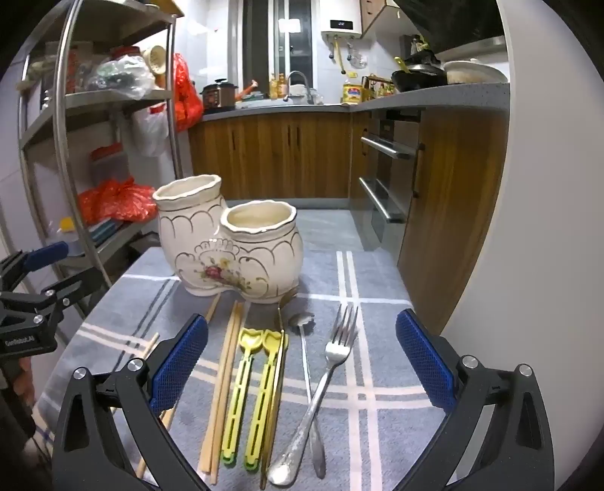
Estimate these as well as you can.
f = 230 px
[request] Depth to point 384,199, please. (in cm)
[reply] Around 87.1 cm
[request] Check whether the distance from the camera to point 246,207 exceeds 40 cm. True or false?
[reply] False
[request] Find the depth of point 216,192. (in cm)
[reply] Around 23.4 cm
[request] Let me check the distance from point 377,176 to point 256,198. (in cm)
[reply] Around 106.3 cm
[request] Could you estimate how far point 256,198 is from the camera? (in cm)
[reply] Around 174.9 cm
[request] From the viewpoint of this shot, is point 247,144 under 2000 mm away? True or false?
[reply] True
